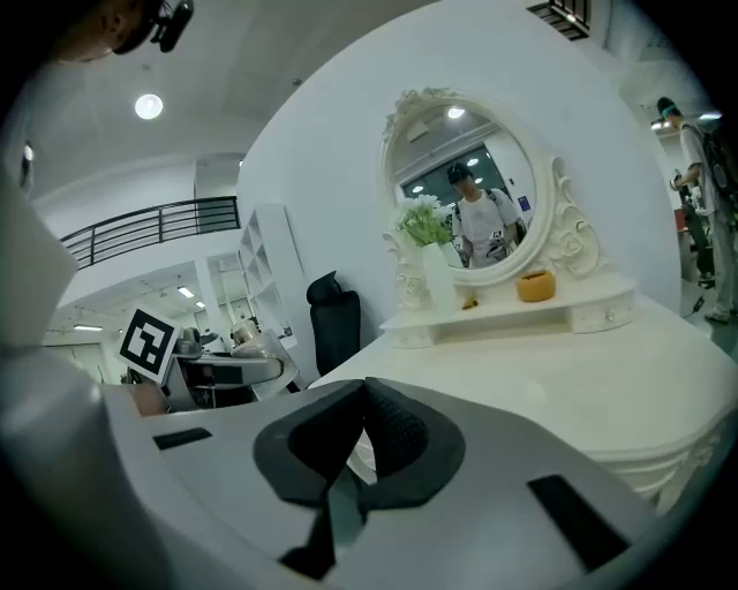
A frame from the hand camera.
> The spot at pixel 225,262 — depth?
301.6 cm
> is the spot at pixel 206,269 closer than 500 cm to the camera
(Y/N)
Y
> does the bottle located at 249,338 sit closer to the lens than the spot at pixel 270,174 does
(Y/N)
Y
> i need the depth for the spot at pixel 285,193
130.8 cm
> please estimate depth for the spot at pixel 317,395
8.5 cm
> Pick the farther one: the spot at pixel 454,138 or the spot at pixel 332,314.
The spot at pixel 332,314
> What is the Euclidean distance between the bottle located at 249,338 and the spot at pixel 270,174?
201.5 cm
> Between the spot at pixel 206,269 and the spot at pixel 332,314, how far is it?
301.0 cm
